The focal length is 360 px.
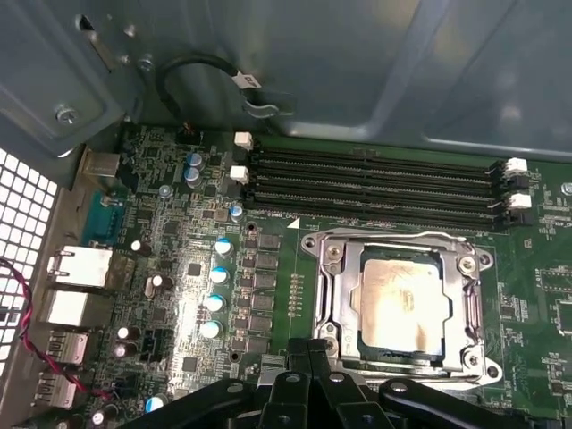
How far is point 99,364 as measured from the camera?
16.9 centimetres

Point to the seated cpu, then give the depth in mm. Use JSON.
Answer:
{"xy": [401, 302], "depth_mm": 174}

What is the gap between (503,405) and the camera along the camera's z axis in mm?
168

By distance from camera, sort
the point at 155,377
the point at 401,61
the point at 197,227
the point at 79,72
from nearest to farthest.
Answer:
the point at 79,72 → the point at 401,61 → the point at 155,377 → the point at 197,227

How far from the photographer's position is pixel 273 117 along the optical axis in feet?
0.647

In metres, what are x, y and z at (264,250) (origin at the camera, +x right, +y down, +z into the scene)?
(-0.010, 0.017, 0.187)

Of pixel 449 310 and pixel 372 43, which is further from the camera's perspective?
pixel 449 310

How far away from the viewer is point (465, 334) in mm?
173

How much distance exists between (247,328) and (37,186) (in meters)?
0.112

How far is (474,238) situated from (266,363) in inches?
5.06

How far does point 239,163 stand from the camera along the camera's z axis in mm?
187

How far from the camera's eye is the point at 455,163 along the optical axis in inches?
7.97

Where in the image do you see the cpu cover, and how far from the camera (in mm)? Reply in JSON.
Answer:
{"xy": [336, 295], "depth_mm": 177}

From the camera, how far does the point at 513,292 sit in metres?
0.184

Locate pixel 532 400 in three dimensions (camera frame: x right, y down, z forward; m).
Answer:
(0.120, 0.088, 0.169)

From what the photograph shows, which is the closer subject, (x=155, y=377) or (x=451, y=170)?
(x=155, y=377)

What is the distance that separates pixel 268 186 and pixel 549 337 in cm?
16.4

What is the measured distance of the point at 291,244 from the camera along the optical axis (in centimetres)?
18.9

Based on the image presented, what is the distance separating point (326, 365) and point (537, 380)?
12.1 cm
